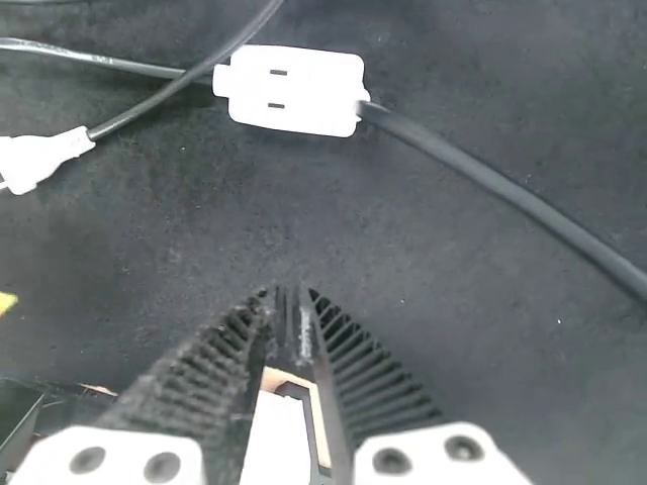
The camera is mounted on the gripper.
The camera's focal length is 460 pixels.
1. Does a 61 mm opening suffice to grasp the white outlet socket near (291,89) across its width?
yes
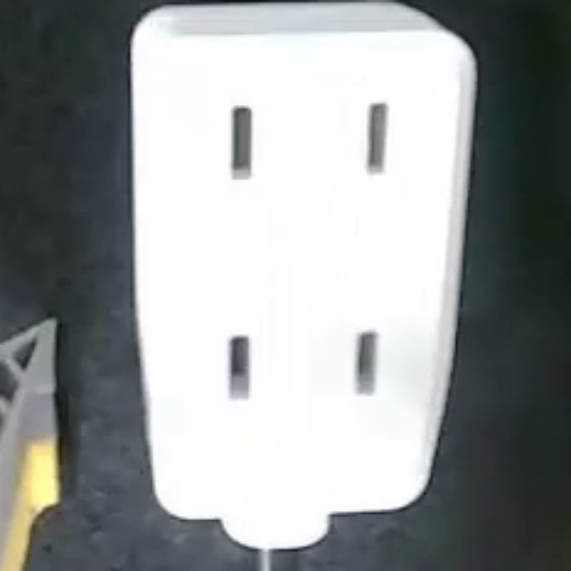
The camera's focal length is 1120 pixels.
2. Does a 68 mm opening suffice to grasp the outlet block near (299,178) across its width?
yes
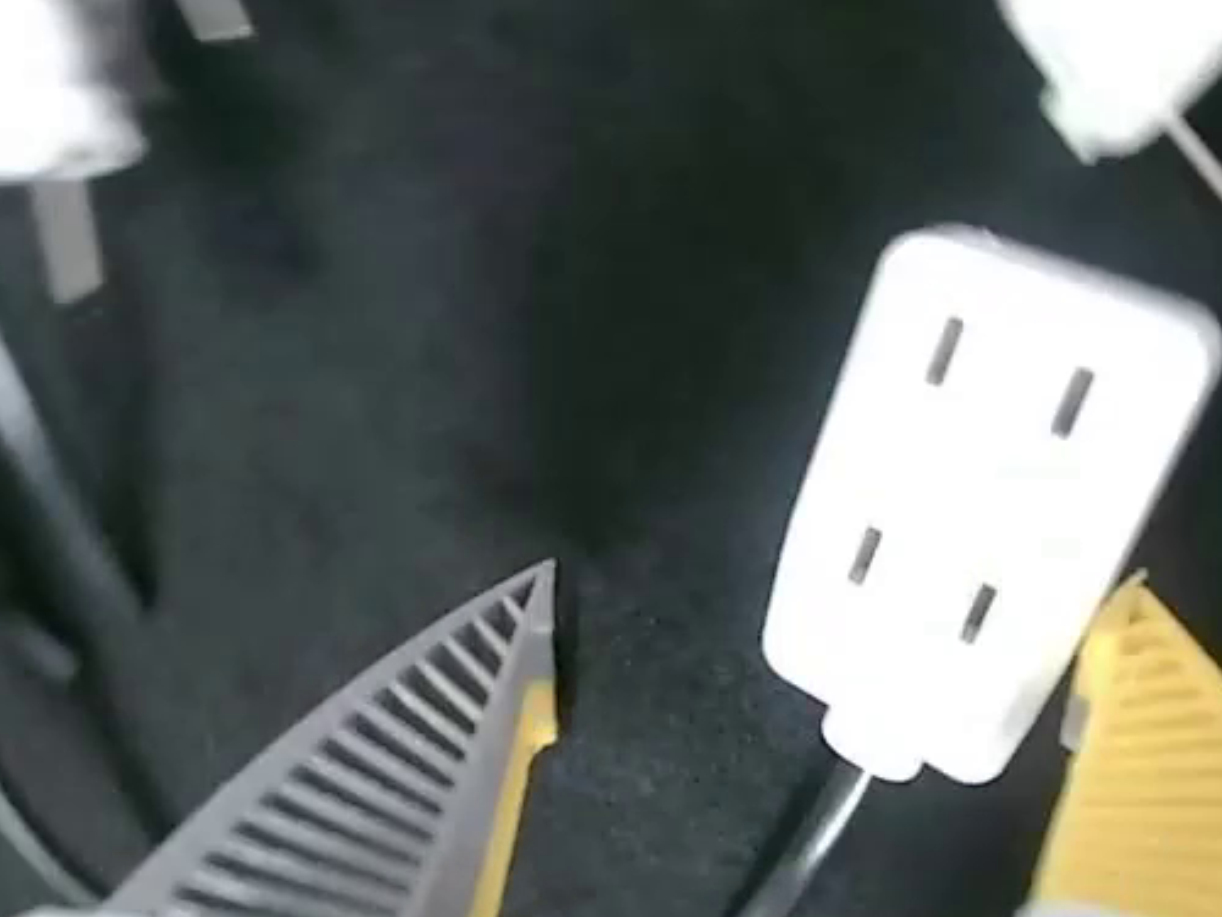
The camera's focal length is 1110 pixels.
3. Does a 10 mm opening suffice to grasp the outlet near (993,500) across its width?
no
